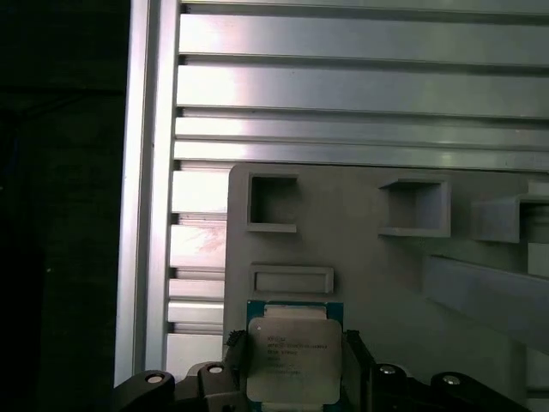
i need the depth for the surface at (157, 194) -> Somewhere near 0.251 m.
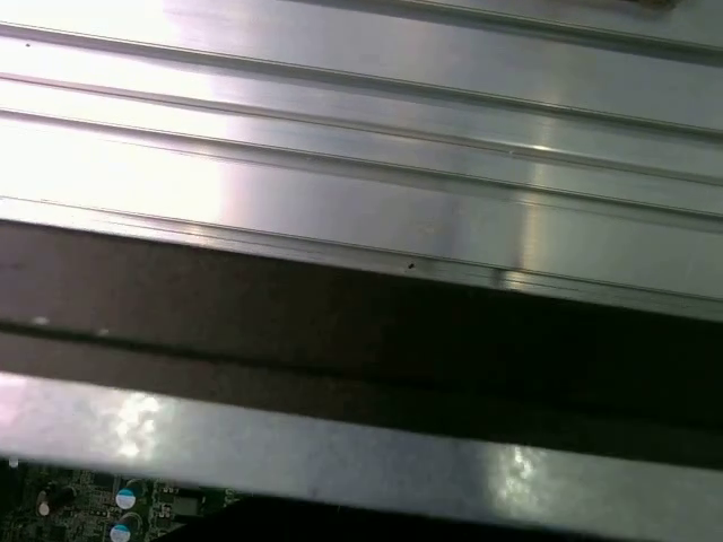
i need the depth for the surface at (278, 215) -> Somewhere near 0.205 m.
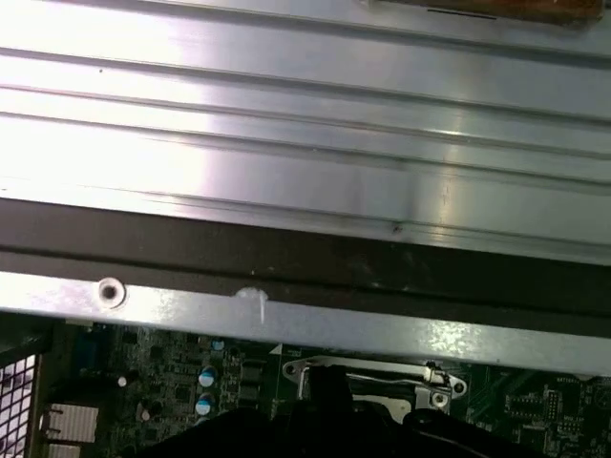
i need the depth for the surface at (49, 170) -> Somewhere near 0.226 m.
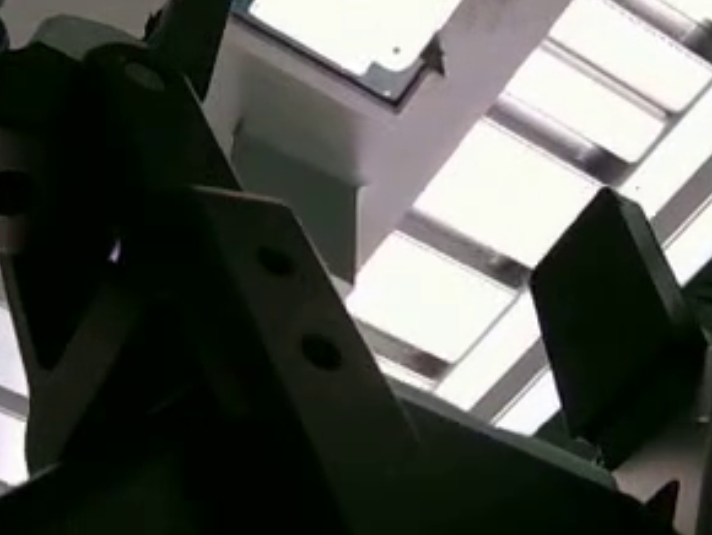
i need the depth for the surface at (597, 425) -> Somewhere near 0.131 m.
